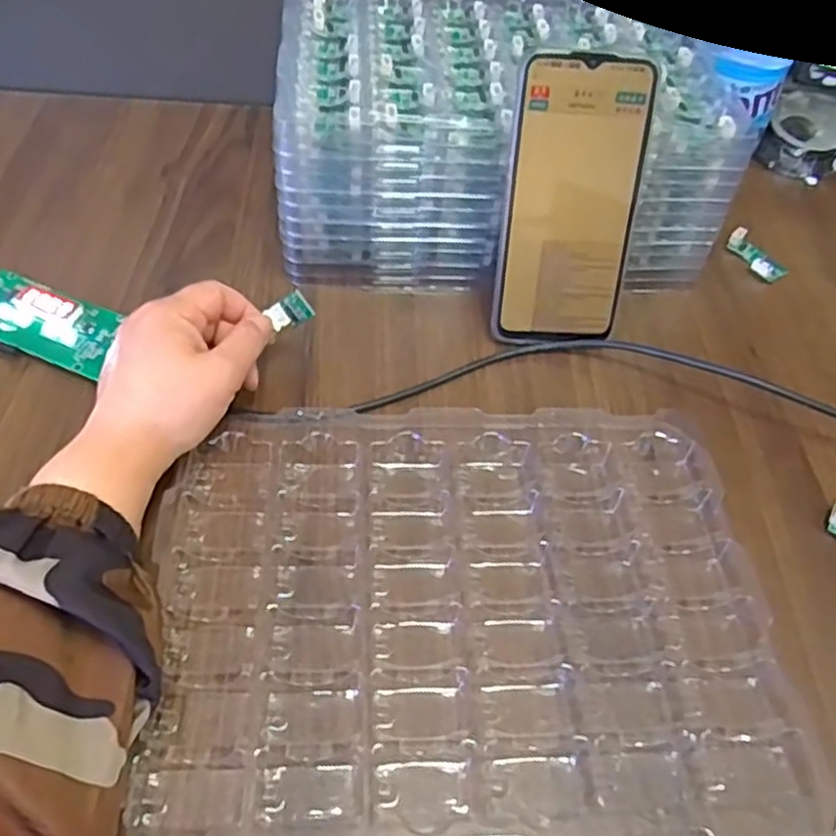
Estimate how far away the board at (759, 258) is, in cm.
52.2
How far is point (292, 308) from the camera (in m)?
0.411
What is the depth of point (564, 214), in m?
0.417
